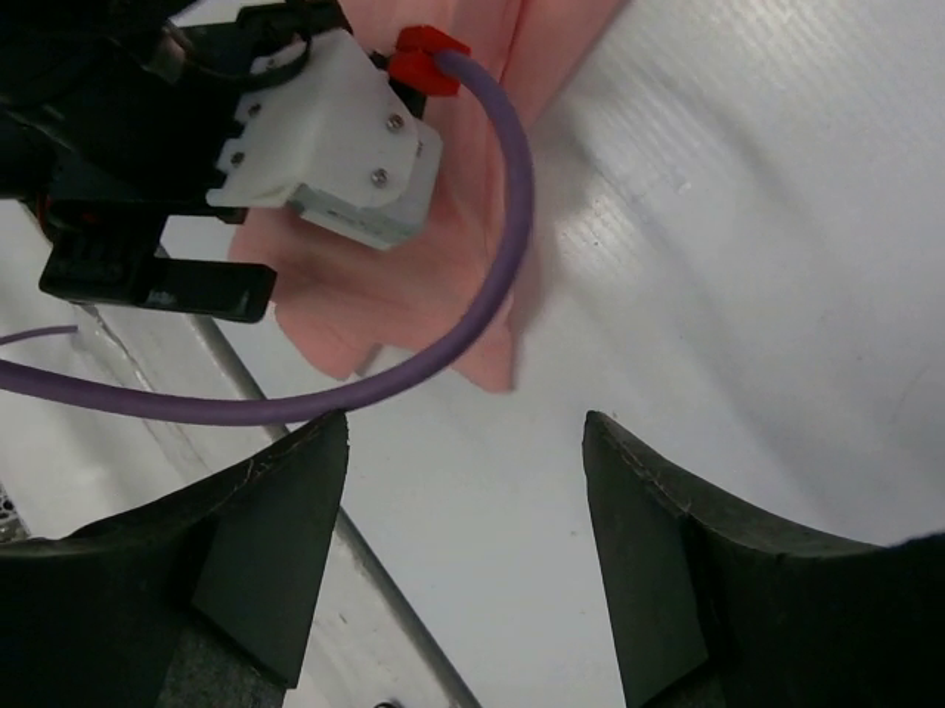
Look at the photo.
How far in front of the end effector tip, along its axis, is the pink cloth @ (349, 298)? 0.131 m
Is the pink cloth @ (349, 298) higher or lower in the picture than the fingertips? higher
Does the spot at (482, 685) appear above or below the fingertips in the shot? below
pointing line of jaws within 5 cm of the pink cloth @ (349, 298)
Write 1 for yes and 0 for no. 0
